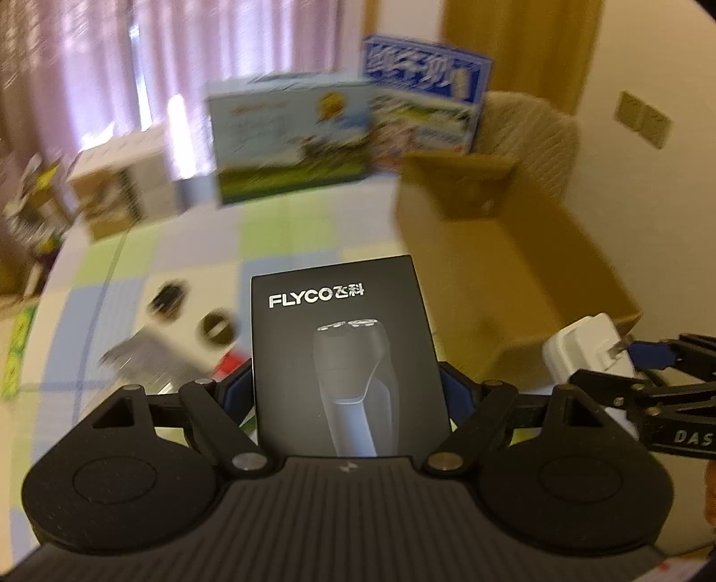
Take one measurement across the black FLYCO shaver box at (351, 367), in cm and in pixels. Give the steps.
True span ≈ 7.5 cm
Edges: (253, 380), (435, 356)
Span in the image = √((435 − 253)² + (380 − 356)²) = 184 px
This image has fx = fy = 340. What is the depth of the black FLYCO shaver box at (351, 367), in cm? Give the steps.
Depth = focal length × true span / span in the image = 340 × 7.5 / 184 = 13.9 cm
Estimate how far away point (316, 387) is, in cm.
12.7
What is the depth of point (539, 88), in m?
0.642
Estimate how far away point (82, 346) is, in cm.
33.3
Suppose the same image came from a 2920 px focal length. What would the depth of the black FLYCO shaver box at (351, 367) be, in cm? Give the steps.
Depth = focal length × true span / span in the image = 2920 × 7.5 / 184 = 119.0 cm
